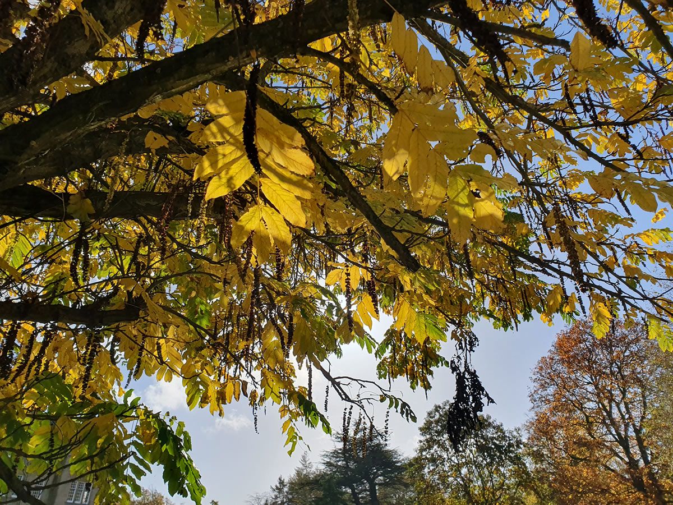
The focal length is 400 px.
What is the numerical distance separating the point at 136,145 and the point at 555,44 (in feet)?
5.82

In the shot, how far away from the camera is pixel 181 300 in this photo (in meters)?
4.25

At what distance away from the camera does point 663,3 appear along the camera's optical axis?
104cm

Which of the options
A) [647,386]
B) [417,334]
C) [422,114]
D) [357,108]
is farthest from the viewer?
[647,386]

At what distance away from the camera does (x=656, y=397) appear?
50.6ft

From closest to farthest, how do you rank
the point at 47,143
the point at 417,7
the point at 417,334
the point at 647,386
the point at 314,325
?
the point at 417,7
the point at 47,143
the point at 417,334
the point at 314,325
the point at 647,386

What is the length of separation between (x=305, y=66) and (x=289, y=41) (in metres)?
1.56

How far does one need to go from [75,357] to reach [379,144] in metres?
2.54

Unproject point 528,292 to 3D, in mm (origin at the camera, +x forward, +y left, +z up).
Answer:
(4223, -2005, -414)

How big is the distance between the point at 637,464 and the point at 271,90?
1913 centimetres

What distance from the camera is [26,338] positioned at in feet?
10.9

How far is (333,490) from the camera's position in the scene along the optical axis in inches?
1179

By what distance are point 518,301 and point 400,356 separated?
5.78 ft

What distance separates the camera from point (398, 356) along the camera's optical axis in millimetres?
5570

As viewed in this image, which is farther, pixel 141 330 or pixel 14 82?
pixel 141 330

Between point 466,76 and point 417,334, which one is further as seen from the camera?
point 417,334

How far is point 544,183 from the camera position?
183 cm

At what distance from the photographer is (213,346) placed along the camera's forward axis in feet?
8.73

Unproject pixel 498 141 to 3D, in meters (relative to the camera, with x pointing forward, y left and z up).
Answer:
(1.23, -0.50, 0.34)

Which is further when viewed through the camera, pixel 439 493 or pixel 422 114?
pixel 439 493

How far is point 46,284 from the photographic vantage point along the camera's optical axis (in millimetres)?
3104

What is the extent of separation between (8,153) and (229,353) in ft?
4.91

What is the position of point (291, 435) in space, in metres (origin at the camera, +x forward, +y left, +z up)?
(3.23, 0.36, -1.46)
